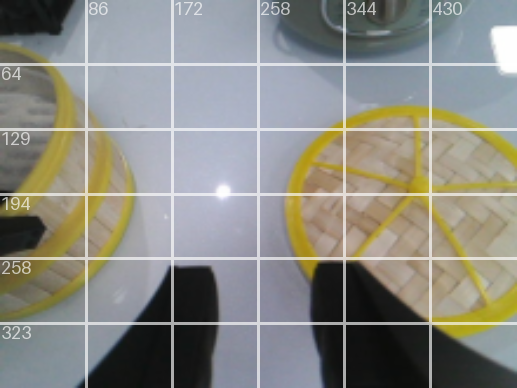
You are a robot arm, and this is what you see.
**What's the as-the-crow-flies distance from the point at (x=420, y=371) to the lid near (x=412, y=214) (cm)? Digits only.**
28.1

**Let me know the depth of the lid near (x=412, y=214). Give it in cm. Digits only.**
32.4

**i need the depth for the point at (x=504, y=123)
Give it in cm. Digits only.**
40.5

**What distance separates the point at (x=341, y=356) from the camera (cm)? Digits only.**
7.5

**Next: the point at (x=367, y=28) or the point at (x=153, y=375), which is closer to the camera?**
point at (x=153, y=375)

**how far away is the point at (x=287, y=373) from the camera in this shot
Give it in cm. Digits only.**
31.2

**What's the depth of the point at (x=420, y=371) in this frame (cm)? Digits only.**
6.3

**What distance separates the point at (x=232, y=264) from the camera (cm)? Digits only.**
36.2

